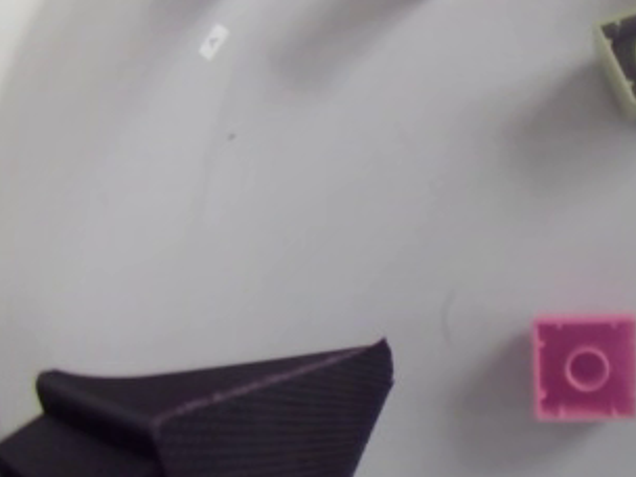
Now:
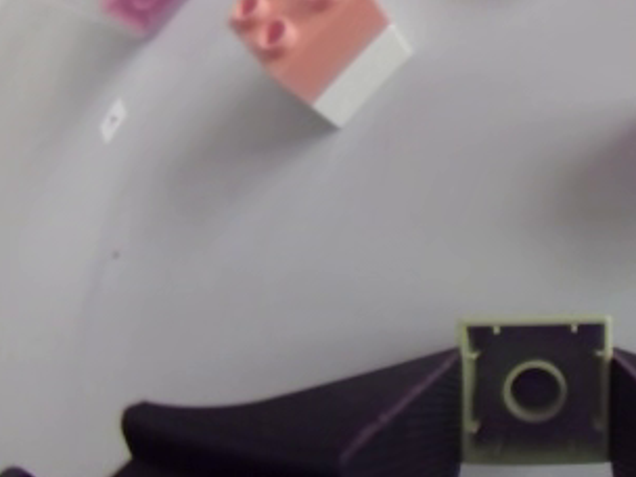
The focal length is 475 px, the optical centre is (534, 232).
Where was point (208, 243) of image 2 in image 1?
[333, 90]
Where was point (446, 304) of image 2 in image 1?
[546, 77]
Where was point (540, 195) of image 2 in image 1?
[598, 1]
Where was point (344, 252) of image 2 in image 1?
[460, 61]
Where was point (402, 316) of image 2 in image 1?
[514, 93]
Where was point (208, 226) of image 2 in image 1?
[332, 79]
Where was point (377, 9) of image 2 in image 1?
out of view
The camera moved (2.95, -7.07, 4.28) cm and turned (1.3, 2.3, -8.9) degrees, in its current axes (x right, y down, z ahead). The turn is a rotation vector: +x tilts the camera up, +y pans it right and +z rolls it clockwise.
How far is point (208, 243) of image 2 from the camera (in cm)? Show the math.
Match in image 1: (333, 90)
Lens distortion: too large to triangulate
Depth ≈ 13.2 cm
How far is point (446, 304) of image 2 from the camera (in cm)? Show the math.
Match in image 1: (546, 77)
Lens distortion: small
Corrected for the turn = (546, 77) rotated by (-1.3, -2.3, 8.9) degrees = (550, 91)
Parallax in y = 91 - 304 = -213 px
Pixels from centre = 91 - 232 = -141 px
Depth = (focal length * move down - pixels from centre * move ahead) / parallax = (475 * (-7.07) - (-141) * 4.28) / (-213) = (-3358.25 - (-603.48)) / (-213) = -2754.77 / (-213) = 12.9 cm
